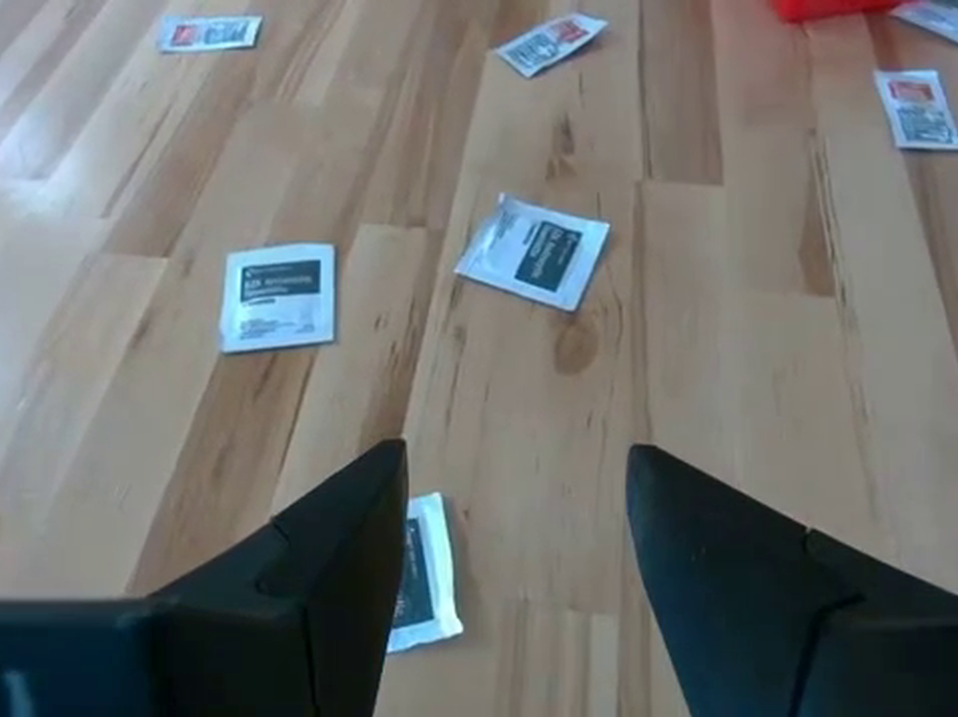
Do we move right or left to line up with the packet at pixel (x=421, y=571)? Going by the photo, left.
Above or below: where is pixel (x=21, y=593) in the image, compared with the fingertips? In the image, pixel (x=21, y=593) is below the fingertips.
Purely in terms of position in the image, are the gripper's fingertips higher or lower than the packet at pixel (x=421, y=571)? The gripper's fingertips are higher in the image.
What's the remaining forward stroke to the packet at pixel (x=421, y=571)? Approx. 10 cm.
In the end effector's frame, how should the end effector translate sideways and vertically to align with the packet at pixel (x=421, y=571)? The gripper should go 3 cm to the left and 9 cm down.
